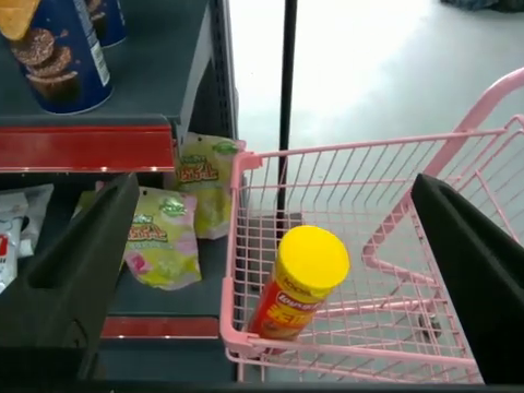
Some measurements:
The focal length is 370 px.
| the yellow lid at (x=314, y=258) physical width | 6.7cm. |
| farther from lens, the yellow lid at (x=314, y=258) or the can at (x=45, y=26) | The yellow lid. |
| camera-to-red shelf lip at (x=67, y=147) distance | 32.2cm. |
